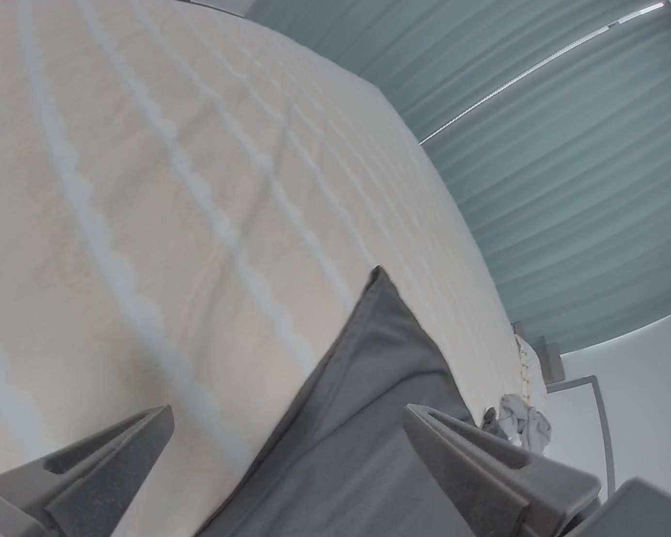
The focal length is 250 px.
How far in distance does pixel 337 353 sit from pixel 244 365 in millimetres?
78

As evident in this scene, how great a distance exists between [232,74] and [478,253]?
1.14 metres

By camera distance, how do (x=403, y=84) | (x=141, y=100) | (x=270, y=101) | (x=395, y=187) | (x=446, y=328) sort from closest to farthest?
(x=141, y=100) → (x=270, y=101) → (x=446, y=328) → (x=395, y=187) → (x=403, y=84)

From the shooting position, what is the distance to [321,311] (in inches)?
7.86

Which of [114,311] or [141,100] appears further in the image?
[141,100]

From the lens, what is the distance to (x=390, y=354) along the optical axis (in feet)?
0.78

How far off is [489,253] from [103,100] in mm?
1760

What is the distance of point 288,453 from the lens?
0.12 metres

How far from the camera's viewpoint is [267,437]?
0.411 ft

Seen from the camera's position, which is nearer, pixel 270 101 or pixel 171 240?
pixel 171 240

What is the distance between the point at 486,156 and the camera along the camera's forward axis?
1267mm

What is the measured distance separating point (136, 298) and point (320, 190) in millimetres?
210

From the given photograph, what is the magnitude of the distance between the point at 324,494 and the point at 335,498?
0.01 metres

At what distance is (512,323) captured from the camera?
1.56 metres

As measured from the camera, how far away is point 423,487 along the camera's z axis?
0.21 meters

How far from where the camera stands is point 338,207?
0.28 m

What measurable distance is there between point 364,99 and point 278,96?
513 mm

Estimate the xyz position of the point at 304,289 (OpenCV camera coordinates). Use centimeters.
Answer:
(-2.4, 1.6, 19.4)

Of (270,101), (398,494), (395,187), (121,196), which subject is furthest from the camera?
(395,187)

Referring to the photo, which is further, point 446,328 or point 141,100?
point 446,328

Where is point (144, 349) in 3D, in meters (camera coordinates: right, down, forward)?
(-0.092, 0.039, 0.096)

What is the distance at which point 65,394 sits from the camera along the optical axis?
0.197ft

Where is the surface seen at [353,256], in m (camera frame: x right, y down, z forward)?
(0.019, -0.012, 0.265)
